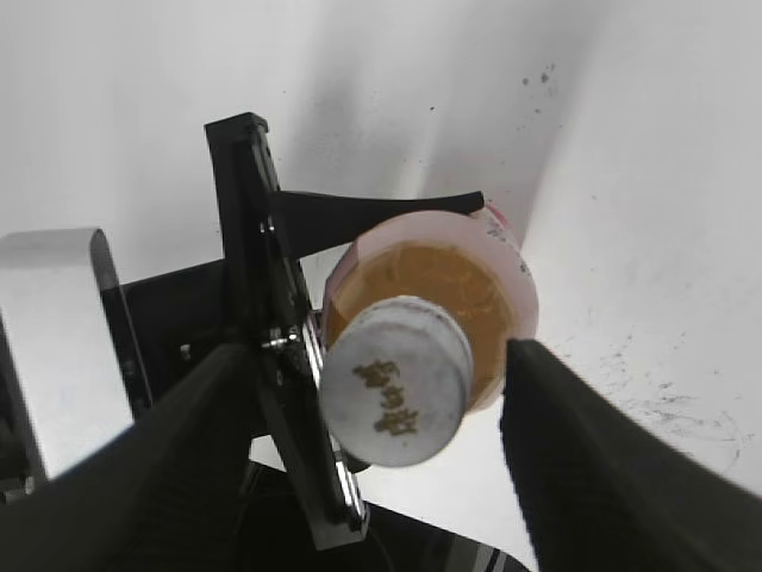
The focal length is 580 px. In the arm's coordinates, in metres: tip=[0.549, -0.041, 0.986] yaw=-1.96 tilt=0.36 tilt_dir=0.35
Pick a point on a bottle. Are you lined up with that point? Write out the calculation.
Bottle: pixel (424, 280)
Where the gripper would land: (378, 386)
Gap right in the picture ≈ 0.005 m
Gap up in the picture ≈ 0.018 m
Picture right, in the arm's axes = (cos(yaw), sin(yaw)) = (cos(-1.96), sin(-1.96)) = (-0.379, -0.925)
Picture up, in the arm's axes = (-sin(yaw), cos(yaw)) = (0.925, -0.379)
Move = gap right · picture right + gap up · picture up = 0.005 · (-0.379, -0.925) + 0.018 · (0.925, -0.379) = (0.015, -0.011) m
Goal = tip + move = (0.549, -0.041) + (0.015, -0.011) = (0.564, -0.052) m
Distance to move = √(0.015² + (-0.011)²) = 0.019 m
Lined up (within 0.02 m)? 0.019 < 0.02, so yes
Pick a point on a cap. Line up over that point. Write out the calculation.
Cap: pixel (398, 370)
Where the gripper would land: (378, 386)
Gap right in the picture ≈ 0.007 m
Gap up in the picture ≈ 0.009 m
Picture right, in the arm's axes = (cos(yaw), sin(yaw)) = (cos(-1.96), sin(-1.96)) = (-0.379, -0.925)
Picture up, in the arm's axes = (-sin(yaw), cos(yaw)) = (0.925, -0.379)
Move = gap right · picture right + gap up · picture up = 0.007 · (-0.379, -0.925) + 0.009 · (0.925, -0.379) = (0.006, -0.010) m
Goal = tip + move = (0.549, -0.041) + (0.006, -0.010) = (0.555, -0.051) m
Distance to move = √(0.006² + (-0.010)²) = 0.012 m
Already lined up (within 0.02 m)? 0.012 < 0.02, so yes
